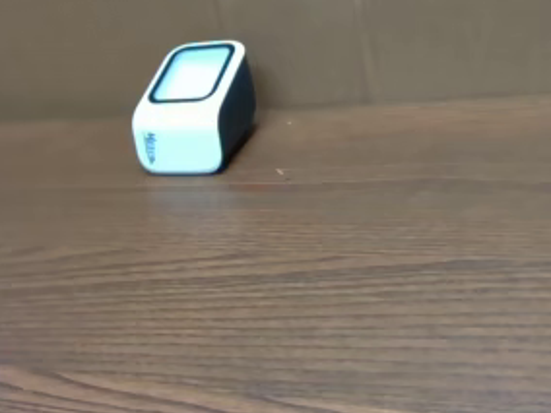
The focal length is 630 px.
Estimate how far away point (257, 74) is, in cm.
68.5
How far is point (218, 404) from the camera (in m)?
0.330
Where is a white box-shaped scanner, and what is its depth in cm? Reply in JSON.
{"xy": [194, 113], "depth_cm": 55.7}
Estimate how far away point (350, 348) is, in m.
0.349
